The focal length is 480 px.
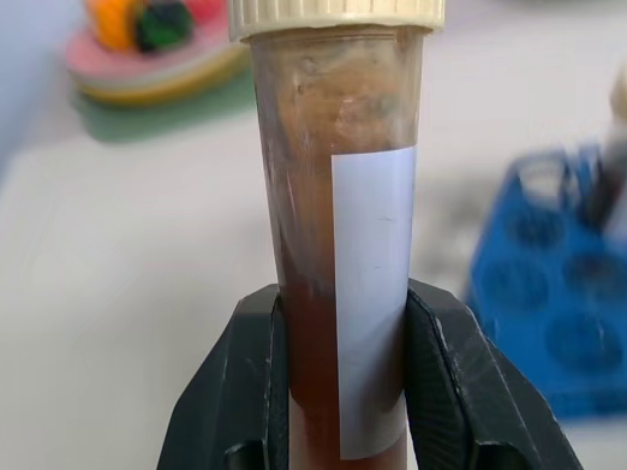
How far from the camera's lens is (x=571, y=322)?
19.6cm

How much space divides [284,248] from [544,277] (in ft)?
0.56

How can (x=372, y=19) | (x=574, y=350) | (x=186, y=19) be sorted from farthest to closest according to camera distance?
(x=186, y=19)
(x=574, y=350)
(x=372, y=19)

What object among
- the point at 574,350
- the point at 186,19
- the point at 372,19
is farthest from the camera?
the point at 186,19

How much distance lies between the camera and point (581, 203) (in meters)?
0.23

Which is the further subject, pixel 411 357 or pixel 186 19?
pixel 186 19

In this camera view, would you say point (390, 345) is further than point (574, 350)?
No

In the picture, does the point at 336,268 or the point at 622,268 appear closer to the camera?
the point at 336,268

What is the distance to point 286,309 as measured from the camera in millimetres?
83

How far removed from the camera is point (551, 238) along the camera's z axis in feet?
0.73

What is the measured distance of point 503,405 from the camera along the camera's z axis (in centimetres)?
6.1

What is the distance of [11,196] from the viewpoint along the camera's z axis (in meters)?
0.39

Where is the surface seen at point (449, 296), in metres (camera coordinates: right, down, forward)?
(0.023, 0.011, 0.082)

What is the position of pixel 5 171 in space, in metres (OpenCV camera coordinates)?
(-0.277, -0.057, 0.418)

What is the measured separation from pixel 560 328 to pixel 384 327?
147mm

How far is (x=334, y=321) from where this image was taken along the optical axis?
7.8cm

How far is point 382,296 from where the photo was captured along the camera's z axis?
0.08m

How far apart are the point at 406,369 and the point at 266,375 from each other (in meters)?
0.03

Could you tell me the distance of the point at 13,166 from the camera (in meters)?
0.42

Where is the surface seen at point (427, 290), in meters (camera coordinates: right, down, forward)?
(0.020, 0.010, 0.084)

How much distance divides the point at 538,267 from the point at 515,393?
0.555 feet

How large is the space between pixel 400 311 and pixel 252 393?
0.03 metres

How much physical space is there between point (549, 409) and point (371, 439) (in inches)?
1.40
